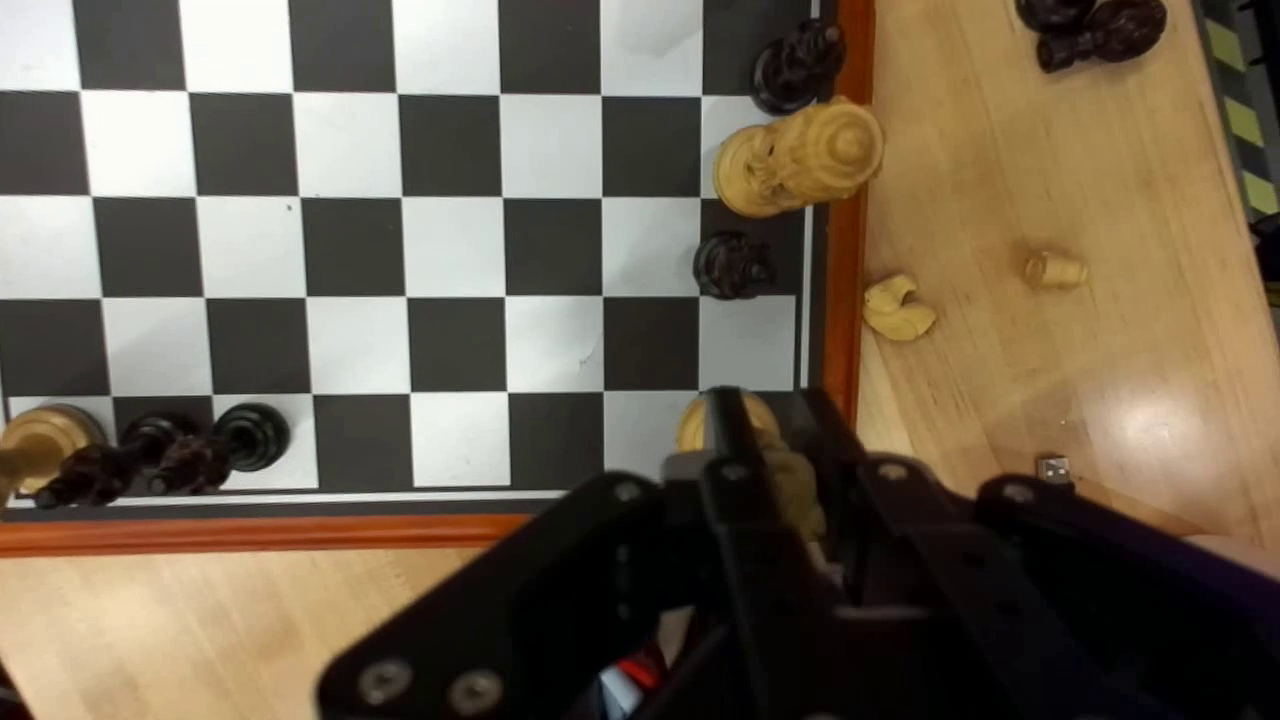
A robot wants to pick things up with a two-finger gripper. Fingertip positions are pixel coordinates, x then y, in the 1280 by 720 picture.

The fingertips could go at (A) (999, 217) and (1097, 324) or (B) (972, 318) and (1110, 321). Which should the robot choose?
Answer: A

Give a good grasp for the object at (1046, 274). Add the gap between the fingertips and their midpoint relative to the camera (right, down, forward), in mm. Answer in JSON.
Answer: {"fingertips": [[1044, 310], [1056, 230]], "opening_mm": 35, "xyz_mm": [182, -40, 325]}

